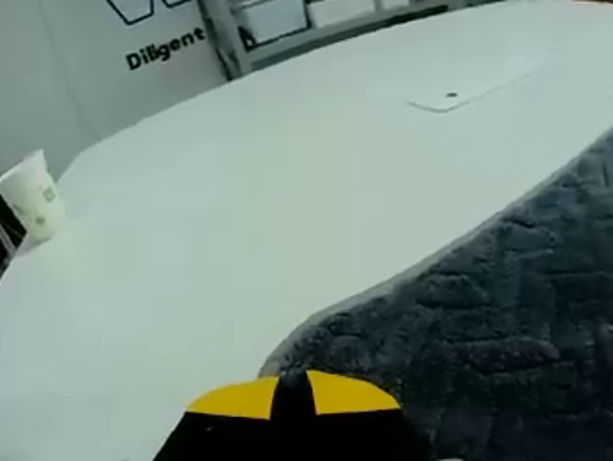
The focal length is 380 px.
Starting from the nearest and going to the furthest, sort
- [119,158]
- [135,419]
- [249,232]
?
[135,419] < [249,232] < [119,158]

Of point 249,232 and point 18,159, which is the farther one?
point 18,159

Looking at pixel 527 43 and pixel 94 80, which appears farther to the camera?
pixel 94 80

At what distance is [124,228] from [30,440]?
19.9cm

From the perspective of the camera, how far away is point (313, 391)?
9.5 cm

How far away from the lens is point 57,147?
192.9 cm

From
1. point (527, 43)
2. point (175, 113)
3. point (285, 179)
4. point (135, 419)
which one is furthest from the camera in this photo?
point (175, 113)

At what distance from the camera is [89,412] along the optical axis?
13.6cm

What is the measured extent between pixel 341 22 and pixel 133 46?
132.8cm

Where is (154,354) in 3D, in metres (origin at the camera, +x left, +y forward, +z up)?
(0.071, 0.160, -0.060)

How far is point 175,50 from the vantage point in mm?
2118

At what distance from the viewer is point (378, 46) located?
0.634 metres

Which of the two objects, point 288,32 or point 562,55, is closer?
point 562,55

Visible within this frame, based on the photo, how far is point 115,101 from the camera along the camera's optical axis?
2.070 meters

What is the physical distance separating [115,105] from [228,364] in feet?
7.952

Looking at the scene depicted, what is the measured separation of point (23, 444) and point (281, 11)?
228.7 centimetres

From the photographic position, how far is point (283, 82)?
1.925 feet

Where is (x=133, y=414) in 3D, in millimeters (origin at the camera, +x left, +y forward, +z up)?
(72, 132, -79)

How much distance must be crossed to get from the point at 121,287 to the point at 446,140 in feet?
0.794

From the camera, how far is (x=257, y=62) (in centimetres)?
219.8

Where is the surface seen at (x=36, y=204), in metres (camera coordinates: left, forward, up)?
(0.283, 0.318, 0.024)

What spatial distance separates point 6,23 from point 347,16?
218.9 centimetres

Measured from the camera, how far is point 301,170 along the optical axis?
277mm
